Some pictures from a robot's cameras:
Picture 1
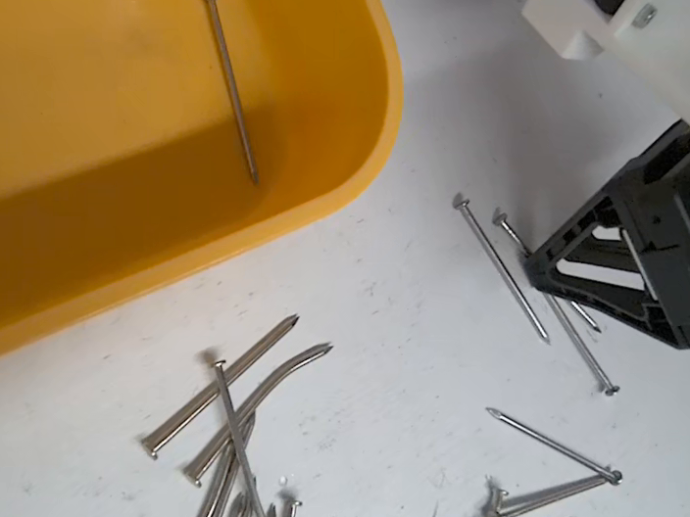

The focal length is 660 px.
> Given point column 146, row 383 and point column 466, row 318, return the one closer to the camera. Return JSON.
{"result": "point column 146, row 383"}
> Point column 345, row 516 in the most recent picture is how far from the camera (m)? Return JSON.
{"result_m": 0.246}
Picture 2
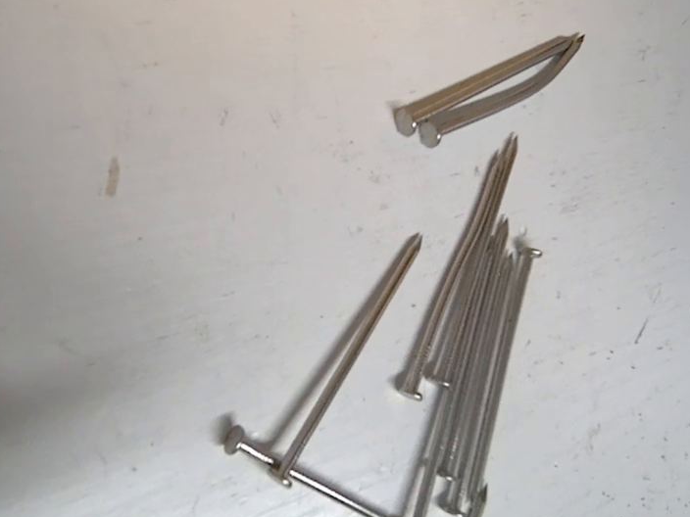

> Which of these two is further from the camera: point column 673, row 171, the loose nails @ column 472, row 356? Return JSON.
{"result": "point column 673, row 171"}
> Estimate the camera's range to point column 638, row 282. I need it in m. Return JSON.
{"result_m": 0.241}
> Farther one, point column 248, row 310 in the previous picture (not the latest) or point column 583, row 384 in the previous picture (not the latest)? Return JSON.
{"result": "point column 583, row 384 in the previous picture (not the latest)"}
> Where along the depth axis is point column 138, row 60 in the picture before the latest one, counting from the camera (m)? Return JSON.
{"result_m": 0.249}
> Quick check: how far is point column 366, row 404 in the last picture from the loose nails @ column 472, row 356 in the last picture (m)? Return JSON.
{"result_m": 0.038}
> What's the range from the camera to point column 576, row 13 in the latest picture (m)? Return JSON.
{"result_m": 0.225}
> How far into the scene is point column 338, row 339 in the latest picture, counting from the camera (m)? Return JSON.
{"result_m": 0.172}
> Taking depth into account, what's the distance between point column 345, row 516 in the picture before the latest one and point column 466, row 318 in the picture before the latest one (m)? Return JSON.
{"result_m": 0.098}
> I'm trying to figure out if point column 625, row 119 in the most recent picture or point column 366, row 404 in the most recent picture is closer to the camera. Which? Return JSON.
{"result": "point column 366, row 404 in the most recent picture"}
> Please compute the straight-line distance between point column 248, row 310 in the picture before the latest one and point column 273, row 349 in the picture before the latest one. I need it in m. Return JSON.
{"result_m": 0.017}
